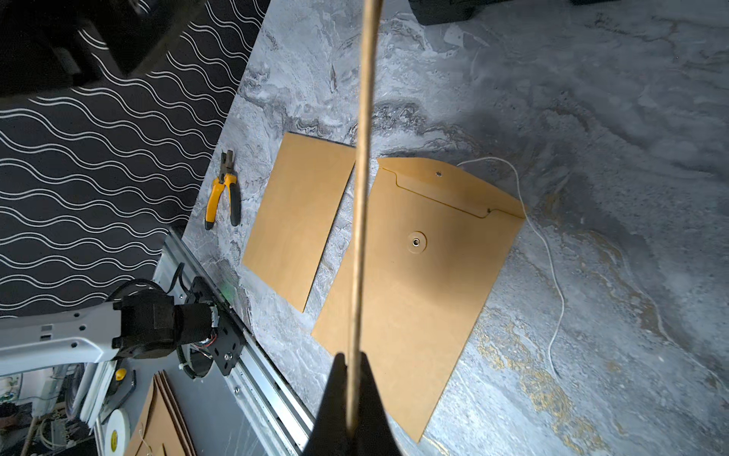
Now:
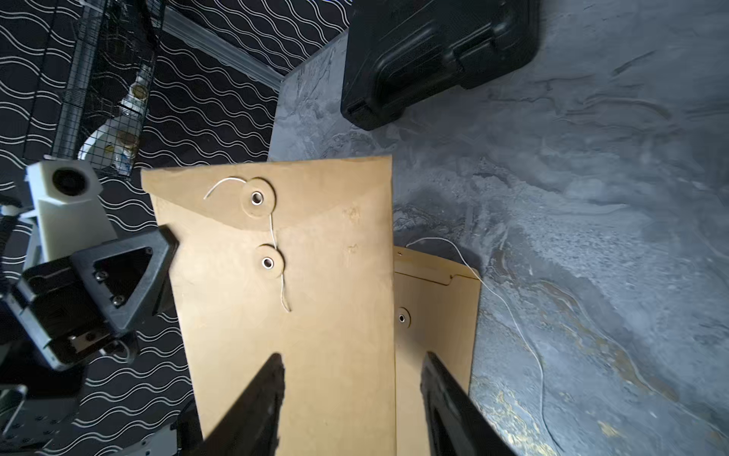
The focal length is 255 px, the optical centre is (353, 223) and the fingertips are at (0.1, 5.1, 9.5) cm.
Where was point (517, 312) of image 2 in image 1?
[554, 256]
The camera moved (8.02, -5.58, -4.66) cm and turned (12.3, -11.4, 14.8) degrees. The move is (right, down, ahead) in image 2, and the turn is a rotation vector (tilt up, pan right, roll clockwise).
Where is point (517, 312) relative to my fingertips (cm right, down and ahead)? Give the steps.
Match in image 1: (554, 256)
Lens distortion: small
Corrected for the turn = (554, 256) rotated by (-12.3, 11.4, -14.8) degrees = (673, 252)
Parallax in x = 673 − 517 = 156 px
Pixels from centre = 673 − 353 = 320 px
Depth = (focal length × move right − pixels from centre × move ahead) ÷ parallax = (255 × 8.02 − 320 × (-4.66)) ÷ 156 = (2045.1 − (-1491.2)) ÷ 156 = 3536.3 ÷ 156 = 22.7 cm
Right of the camera ≈ 14.7 cm
Down from the camera ≈ 7.4 cm
Offset = (right, down, depth) − fingertips = (14.7, 7.4, 22.7) − (0.1, 5.1, 9.5) = (14.6, 2.3, 13.2) cm
If I closed now, would that point be between the fingertips? no
